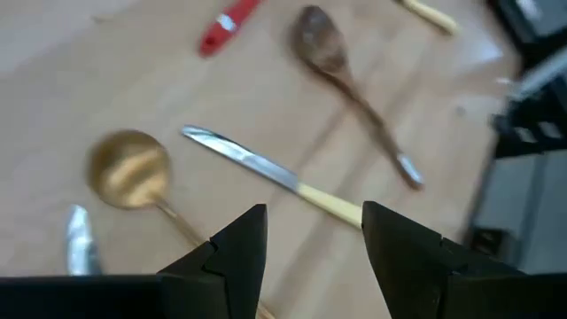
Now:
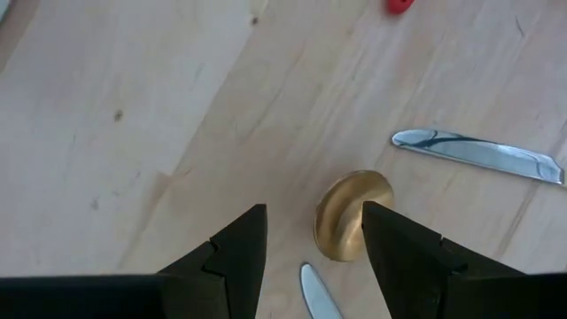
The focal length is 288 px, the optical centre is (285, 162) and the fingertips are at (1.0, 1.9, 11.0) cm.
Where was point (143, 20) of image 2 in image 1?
out of view
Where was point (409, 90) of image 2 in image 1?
[203, 103]
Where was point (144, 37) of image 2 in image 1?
out of view
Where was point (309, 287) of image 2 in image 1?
[75, 226]
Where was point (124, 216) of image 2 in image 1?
out of view
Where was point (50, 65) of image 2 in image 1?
out of view
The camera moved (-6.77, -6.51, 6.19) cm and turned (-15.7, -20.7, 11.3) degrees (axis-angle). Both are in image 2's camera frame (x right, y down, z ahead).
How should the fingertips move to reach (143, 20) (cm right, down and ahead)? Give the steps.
Same point in image 1: out of view, so can't triangulate
Estimated depth ≈ 14.3 cm
Right of the camera ≈ -7.2 cm
Down from the camera ≈ -7.1 cm
Offset = (right, down, depth) - fingertips = (-7.2, -7.1, 14.3) - (1.0, 1.9, 11.0) = (-8.2, -9.0, 3.3) cm
Between the fingers? no
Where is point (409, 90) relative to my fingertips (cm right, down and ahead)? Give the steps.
Same point in image 1: (203, 103)
Lens distortion: small
With the camera's turn undone = (203, 103) rotated by (15.7, 20.7, -11.3) degrees = (288, 26)
Parallax in x = 288 - 409 = -121 px
Pixels from centre = 288 - 285 = 3 px
Depth = (focal length * move right - pixels from centre * move ahead) / parallax = (288 * (-6.77) - 3 * 6.19) / (-121) = (-1949.76 - 18.57) / (-121) = -1968.33 / (-121) = 16.3 cm
Right of the camera = (x - centre x) * depth / focal length = (409 - 285) * 16.3 / 288 = 7.0 cm
Down from the camera = (y - centre y) * depth / focal length = (90 - 162) * 16.3 / 288 = -4.1 cm
Offset = (right, down, depth) - fingertips = (7.0, -4.1, 16.3) - (1.0, 1.9, 11.0) = (6.0, -6.0, 5.3) cm
Between the fingers? no
